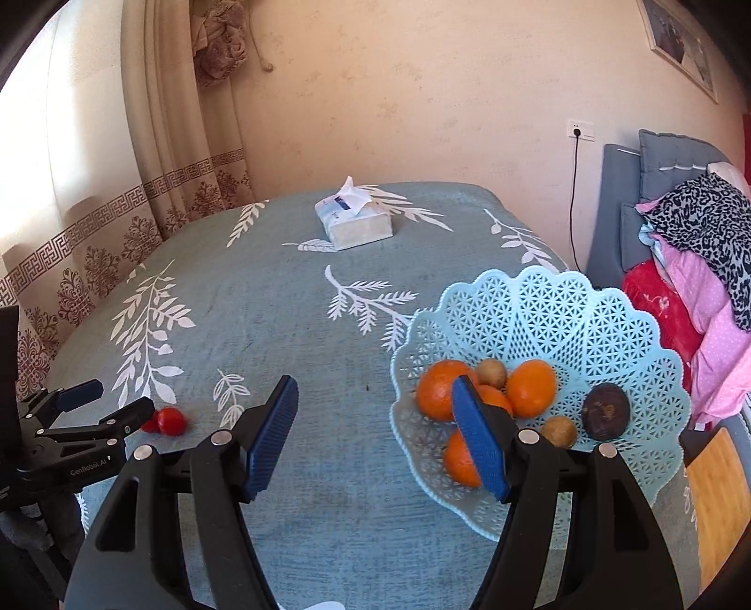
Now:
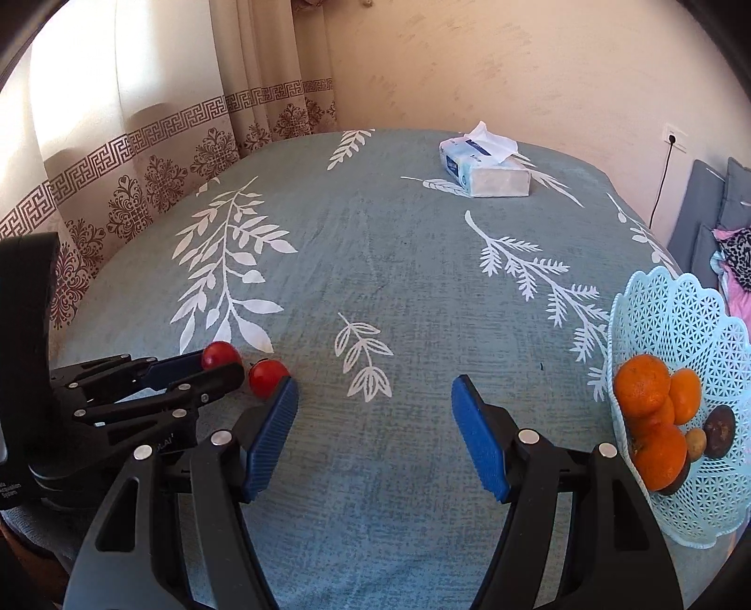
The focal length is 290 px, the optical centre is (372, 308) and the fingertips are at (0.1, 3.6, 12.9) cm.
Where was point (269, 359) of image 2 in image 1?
[169, 406]
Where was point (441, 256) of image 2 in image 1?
[297, 311]
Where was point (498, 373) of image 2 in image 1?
[328, 398]
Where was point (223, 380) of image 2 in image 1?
[136, 415]
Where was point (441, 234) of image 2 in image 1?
[302, 292]
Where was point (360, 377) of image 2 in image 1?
[228, 413]
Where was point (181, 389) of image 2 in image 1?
[109, 423]
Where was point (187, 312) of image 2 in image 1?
[123, 381]
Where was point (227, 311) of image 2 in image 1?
[148, 377]
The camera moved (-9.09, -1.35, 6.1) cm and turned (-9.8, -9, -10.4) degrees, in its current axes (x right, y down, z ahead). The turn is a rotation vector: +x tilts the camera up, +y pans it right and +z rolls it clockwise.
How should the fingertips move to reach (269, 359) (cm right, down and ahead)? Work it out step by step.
In image 1: (169, 406)
Lens distortion: too large to triangulate
Estimated depth: about 17.6 cm
Right of the camera: about -6.6 cm
Down from the camera: about 3.3 cm
From the fingertips = (right, down, depth) - fingertips = (-6.6, 3.3, 17.6) - (0.1, 3.6, 12.9) = (-6.7, -0.3, 4.7) cm
Is that point where the fingertips would close? no
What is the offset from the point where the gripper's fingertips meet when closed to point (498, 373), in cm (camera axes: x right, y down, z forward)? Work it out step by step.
In image 1: (328, 398)
Lens distortion: too large to triangulate
Estimated depth: about 17.2 cm
Right of the camera: about 8.2 cm
Down from the camera: about 4.2 cm
From the fingertips = (right, down, depth) - fingertips = (8.2, 4.2, 17.2) - (0.1, 3.6, 12.9) = (8.1, 0.6, 4.3) cm
Is that point where the fingertips would close? no
